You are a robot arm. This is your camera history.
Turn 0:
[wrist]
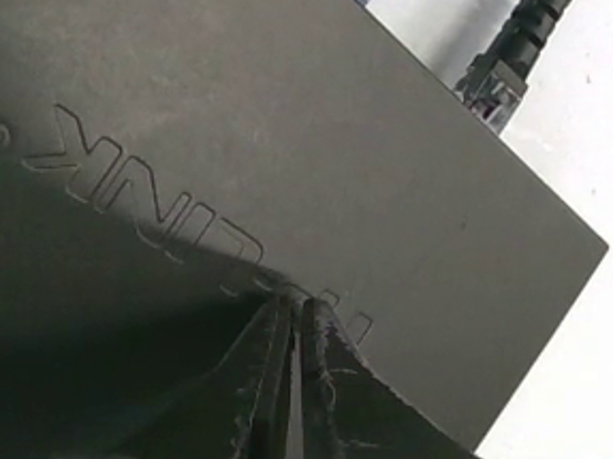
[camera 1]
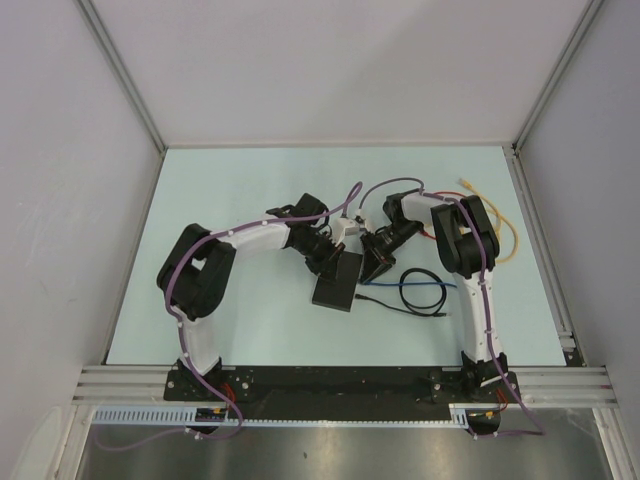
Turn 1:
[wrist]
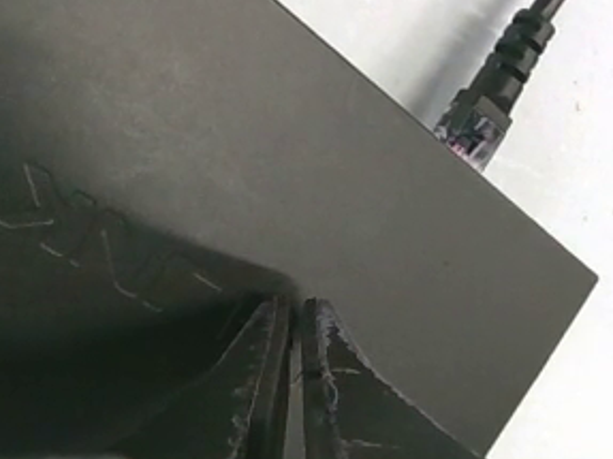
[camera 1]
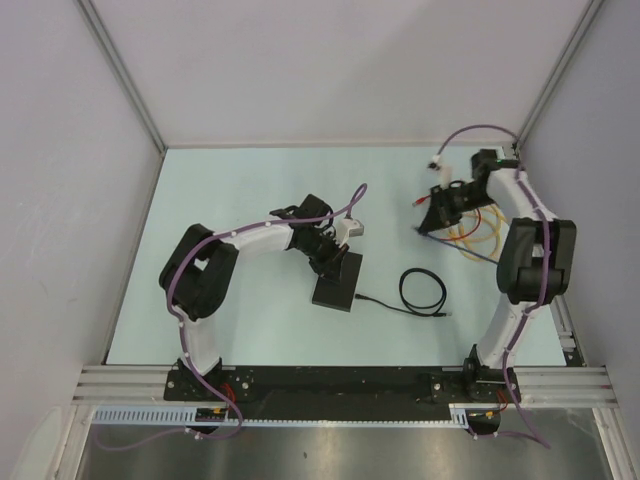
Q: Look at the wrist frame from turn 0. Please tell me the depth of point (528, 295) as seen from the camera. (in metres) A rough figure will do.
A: 0.18 metres.
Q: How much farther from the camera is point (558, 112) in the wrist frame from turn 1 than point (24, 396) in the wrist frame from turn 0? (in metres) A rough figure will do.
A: 0.07 metres.
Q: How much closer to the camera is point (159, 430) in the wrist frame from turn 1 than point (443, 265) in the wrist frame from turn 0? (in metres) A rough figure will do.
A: 0.08 metres.
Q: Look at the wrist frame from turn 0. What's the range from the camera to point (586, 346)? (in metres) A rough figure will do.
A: 0.23 metres.
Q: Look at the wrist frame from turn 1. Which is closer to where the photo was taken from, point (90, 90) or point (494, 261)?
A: Point (90, 90).
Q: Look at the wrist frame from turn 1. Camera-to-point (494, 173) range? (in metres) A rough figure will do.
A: 0.20 metres.
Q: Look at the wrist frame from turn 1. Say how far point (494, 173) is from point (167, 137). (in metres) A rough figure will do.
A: 0.09 metres.
